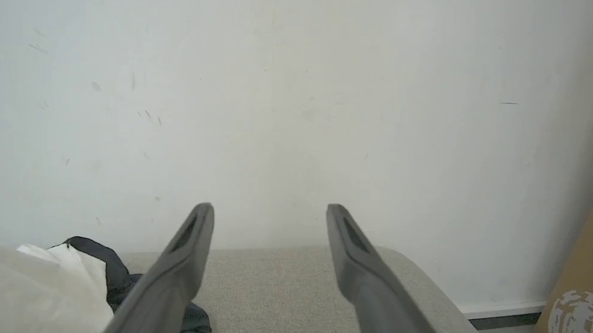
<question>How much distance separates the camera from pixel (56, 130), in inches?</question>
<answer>about 19.1 in</answer>
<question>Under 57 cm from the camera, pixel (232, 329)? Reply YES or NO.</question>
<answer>YES</answer>
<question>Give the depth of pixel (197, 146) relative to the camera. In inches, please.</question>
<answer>about 20.8 in</answer>
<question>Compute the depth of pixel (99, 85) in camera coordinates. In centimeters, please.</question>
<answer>about 47.2 cm</answer>
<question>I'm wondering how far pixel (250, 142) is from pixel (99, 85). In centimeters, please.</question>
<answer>about 27.2 cm</answer>
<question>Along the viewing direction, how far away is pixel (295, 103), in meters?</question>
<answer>about 0.528 m</answer>
